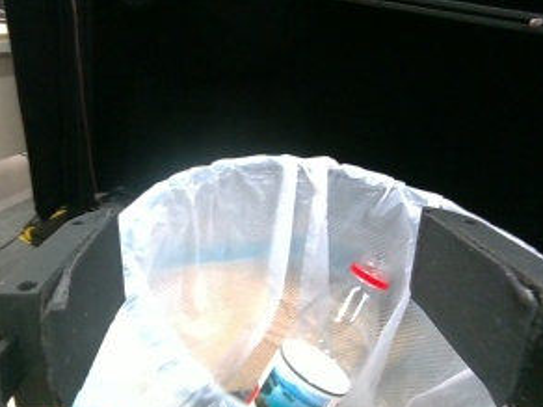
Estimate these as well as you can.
range offset point (519,170) behind the red cap at (369,277) (centimeters) = 78.6
sensor-to-point (337,38) distance (centimeters) = 117.0
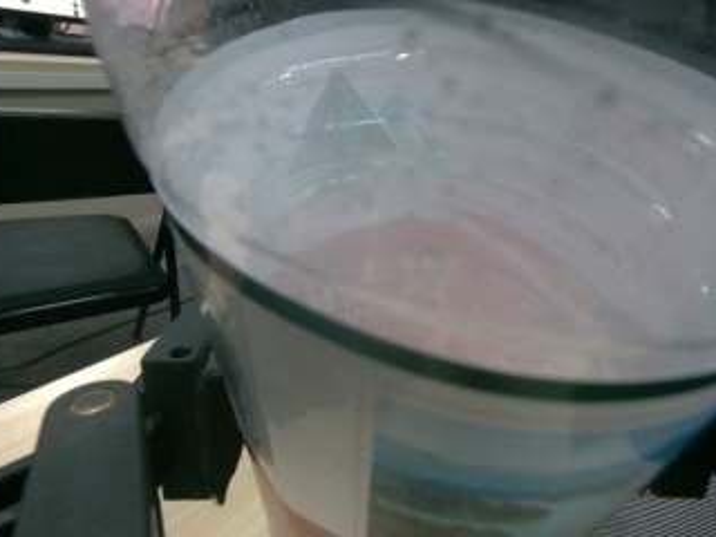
range offset point (115,338) behind point (79,278) (centimeters) = 50.6
sensor-to-point (54,211) distance (centimeters) = 145.9
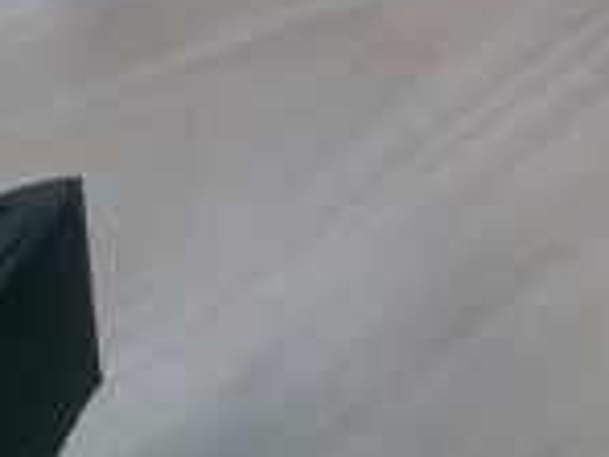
range offset point (183,154) behind point (195,417) (centimeters) = 2.5
sensor-to-point (150,244) distance (centimeters) = 15.5
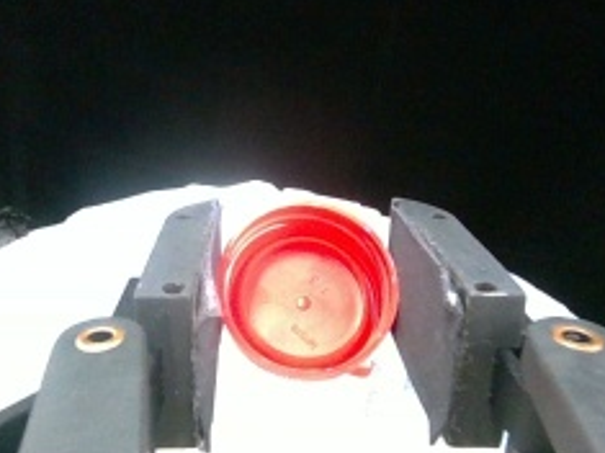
sensor-to-point (531,34) distance (centimeters) = 105.3
